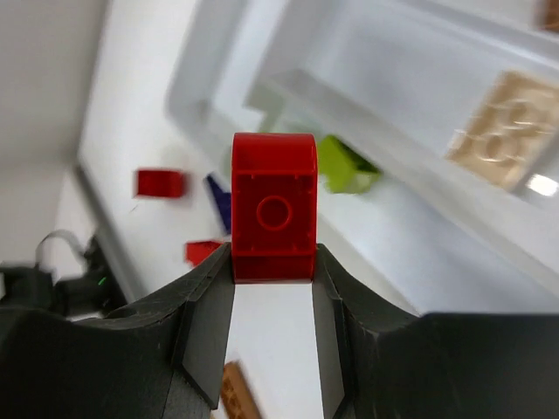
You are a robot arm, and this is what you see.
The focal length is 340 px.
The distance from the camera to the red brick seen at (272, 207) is 0.122 m.
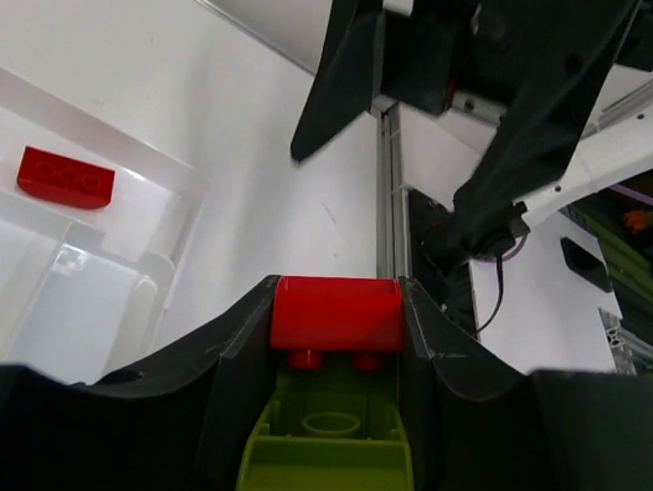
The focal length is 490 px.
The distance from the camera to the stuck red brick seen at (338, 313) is 0.118 m.
